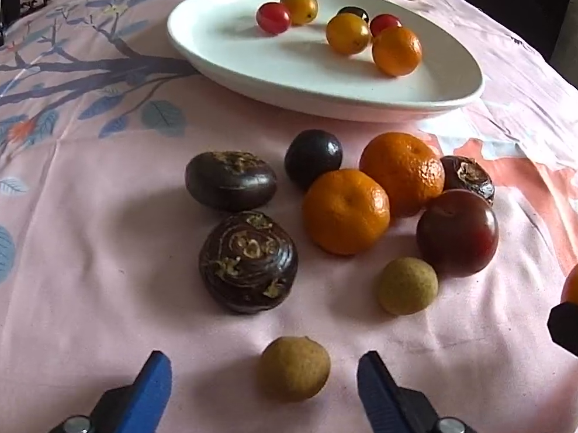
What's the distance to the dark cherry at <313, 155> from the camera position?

That's 16.0 cm.

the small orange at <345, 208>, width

Best guess: 3.5 cm.

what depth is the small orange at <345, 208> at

Close to 14.2 cm.

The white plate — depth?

I'd estimate 23.1 cm.

